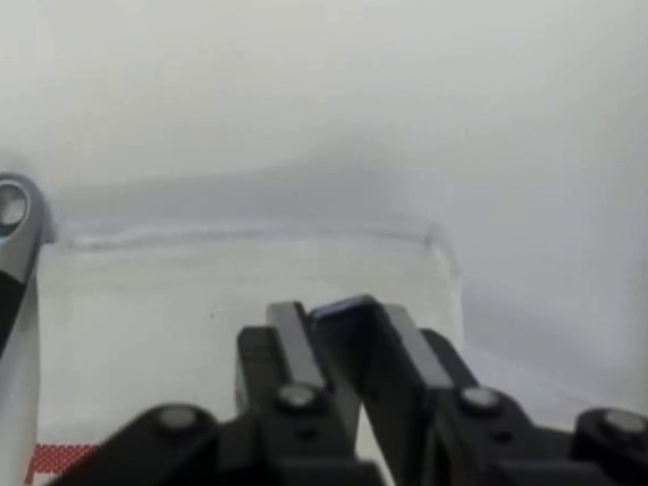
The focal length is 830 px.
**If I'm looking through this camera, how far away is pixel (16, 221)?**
10.4 inches.

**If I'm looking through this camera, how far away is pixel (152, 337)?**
10.5 inches.

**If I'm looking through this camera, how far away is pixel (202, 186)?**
11.4 inches.

